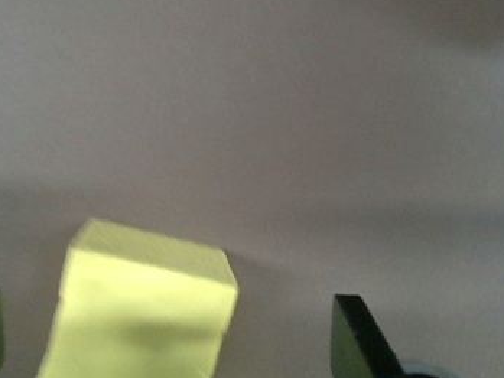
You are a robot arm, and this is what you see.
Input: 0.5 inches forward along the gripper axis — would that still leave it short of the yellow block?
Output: Yes
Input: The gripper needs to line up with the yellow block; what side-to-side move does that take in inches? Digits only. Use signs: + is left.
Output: 0.4
